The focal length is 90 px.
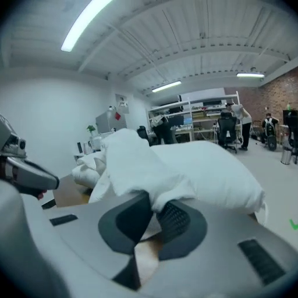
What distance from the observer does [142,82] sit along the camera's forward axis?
9.773 feet

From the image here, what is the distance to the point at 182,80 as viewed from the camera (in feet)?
9.346

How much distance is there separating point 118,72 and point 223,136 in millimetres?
3582

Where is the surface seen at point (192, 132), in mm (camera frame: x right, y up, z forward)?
(1559, 573, 2859)

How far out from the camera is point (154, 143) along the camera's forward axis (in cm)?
290.4

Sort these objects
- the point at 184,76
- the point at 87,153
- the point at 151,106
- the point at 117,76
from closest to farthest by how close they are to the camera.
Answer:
the point at 87,153
the point at 117,76
the point at 184,76
the point at 151,106

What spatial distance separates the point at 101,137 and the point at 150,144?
1.825m

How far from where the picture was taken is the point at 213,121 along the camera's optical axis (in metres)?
2.910

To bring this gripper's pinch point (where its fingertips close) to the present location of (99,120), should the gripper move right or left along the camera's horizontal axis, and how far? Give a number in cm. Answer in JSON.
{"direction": "left", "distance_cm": 116.0}

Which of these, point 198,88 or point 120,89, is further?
point 198,88

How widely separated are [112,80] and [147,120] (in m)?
2.245

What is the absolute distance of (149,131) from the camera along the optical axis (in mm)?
3782

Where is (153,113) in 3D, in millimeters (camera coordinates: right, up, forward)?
(196, 1708, 3980)

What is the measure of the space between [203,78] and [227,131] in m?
2.335

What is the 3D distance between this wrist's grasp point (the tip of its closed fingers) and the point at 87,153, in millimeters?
1450

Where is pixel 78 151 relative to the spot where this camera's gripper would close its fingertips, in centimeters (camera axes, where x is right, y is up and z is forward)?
(-149.9, -0.5, 150.2)

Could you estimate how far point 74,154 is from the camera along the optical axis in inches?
60.21

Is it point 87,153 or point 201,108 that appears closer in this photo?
point 87,153

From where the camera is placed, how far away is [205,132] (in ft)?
10.384

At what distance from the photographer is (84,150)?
47.30 inches

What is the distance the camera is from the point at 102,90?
6.614 feet

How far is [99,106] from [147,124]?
228.1cm

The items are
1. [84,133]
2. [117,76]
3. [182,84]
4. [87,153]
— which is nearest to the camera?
[87,153]

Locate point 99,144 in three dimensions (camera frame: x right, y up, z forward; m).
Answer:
(-0.762, 0.066, 1.250)

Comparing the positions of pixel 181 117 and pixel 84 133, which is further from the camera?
pixel 181 117

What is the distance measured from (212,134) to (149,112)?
9.500ft
